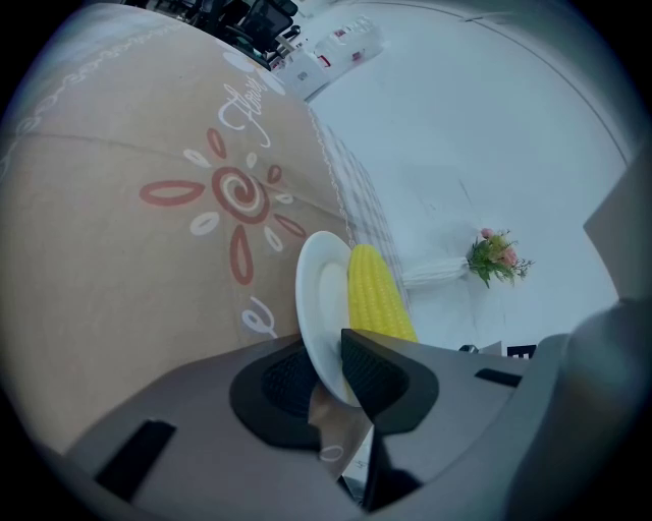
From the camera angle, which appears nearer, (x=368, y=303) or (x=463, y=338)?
(x=368, y=303)

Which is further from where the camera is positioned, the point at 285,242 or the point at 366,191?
the point at 366,191

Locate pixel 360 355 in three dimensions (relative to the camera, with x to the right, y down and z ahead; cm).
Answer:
(1.8, 5.7, 7.8)

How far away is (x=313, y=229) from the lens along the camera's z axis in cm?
15.0

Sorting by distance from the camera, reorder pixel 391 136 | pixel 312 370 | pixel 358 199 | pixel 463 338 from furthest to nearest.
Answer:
pixel 391 136, pixel 463 338, pixel 358 199, pixel 312 370

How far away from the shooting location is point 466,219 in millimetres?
407

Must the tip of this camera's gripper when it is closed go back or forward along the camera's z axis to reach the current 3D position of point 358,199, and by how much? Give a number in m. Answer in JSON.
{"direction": "forward", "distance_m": 0.206}

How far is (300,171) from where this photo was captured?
0.532ft

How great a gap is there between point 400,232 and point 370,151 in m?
0.400

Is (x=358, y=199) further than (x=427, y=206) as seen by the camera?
No

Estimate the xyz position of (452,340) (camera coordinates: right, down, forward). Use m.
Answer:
(0.433, 0.292, 0.409)

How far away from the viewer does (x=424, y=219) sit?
0.488 metres

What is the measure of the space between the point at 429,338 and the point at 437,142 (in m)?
0.740

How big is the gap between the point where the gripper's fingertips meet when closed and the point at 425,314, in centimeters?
51.5

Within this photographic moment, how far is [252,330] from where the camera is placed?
0.244 ft

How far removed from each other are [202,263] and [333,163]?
0.285 meters

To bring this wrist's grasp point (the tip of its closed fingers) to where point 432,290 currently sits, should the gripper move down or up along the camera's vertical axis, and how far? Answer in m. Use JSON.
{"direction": "down", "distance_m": 0.063}

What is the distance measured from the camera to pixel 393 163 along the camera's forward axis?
1.789 ft

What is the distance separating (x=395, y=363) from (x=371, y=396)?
34mm

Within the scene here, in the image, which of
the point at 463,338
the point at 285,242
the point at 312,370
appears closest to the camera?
the point at 312,370

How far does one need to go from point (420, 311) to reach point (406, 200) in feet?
1.339

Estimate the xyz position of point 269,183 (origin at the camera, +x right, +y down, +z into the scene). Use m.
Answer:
(-0.049, -0.062, 0.118)

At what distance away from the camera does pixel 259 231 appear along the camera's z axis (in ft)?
0.322

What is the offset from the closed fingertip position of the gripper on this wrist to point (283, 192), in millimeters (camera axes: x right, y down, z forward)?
(-48, -111, 20)

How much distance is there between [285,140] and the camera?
157 mm

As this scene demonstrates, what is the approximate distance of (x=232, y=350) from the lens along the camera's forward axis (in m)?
0.062

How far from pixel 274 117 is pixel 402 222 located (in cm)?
51.5
